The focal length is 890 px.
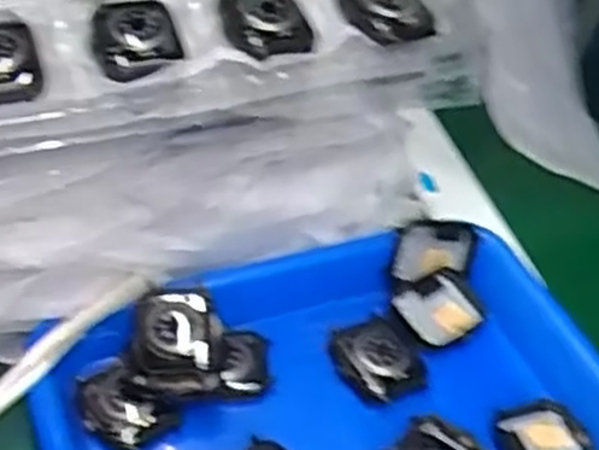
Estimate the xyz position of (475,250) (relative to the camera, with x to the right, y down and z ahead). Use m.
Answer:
(0.089, 0.013, 0.462)

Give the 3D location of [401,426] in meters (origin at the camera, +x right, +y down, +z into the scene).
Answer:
(0.046, 0.090, 0.403)

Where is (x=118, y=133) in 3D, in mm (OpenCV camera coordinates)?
(-73, -37, 354)

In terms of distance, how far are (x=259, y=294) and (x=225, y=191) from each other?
2.35 inches

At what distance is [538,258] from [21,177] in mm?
343

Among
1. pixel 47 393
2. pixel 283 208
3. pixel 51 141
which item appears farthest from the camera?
pixel 283 208

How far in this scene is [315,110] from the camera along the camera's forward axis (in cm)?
39.3

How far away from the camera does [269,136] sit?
1.297 feet

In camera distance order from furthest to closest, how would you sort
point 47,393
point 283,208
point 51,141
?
point 283,208 → point 47,393 → point 51,141

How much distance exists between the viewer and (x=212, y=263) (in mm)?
435

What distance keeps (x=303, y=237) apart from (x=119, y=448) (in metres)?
0.137

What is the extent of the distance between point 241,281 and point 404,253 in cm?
8.5

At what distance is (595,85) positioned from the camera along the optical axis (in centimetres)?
101.7

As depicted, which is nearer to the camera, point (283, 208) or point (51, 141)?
point (51, 141)

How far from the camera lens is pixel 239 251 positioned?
43.8 cm

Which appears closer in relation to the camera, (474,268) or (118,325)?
(118,325)

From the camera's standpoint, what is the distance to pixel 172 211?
1.338 ft

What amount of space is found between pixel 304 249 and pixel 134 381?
113 millimetres

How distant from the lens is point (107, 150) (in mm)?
356

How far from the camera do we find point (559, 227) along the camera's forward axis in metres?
0.553

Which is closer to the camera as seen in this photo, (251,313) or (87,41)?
(87,41)

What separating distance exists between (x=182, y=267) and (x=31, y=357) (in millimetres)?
86

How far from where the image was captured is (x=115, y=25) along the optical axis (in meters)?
0.373
